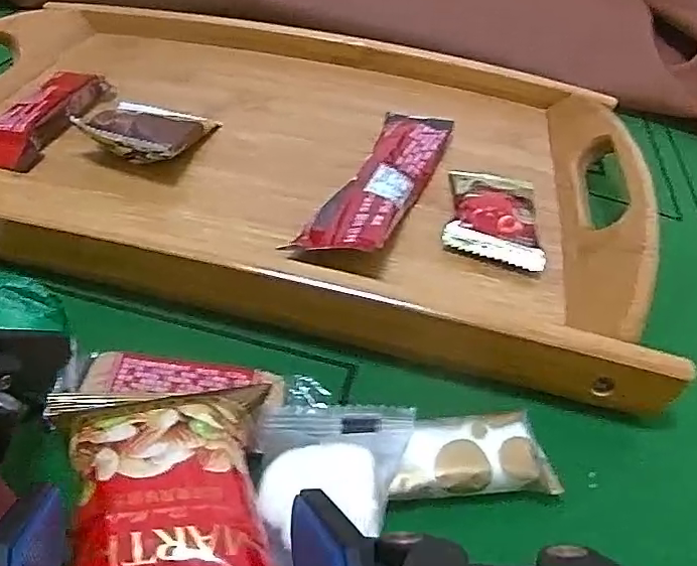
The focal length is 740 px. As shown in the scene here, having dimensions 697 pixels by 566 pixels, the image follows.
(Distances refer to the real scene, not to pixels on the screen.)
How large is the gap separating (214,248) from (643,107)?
0.363m

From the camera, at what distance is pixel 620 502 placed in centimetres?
22.8

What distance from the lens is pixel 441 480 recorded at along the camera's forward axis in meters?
0.212

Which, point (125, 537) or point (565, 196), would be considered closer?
point (125, 537)

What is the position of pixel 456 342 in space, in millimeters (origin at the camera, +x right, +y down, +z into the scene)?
(37, 20, 253)

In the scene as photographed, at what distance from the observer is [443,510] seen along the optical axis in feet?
0.711

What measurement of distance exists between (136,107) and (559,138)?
23.1 cm

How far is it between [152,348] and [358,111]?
0.672ft

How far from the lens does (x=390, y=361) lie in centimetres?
26.5

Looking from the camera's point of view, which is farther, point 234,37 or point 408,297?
point 234,37

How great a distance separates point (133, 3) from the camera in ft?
1.696

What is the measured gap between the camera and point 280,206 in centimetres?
31.9

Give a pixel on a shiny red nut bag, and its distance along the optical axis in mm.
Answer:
[178,534], 156 mm

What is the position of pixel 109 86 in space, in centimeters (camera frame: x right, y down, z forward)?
(-12.6, -10.9, 38.5)

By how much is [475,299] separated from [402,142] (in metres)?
0.101

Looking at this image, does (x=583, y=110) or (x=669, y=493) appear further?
(x=583, y=110)

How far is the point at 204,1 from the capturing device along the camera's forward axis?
505 mm

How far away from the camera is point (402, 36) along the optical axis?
0.492m
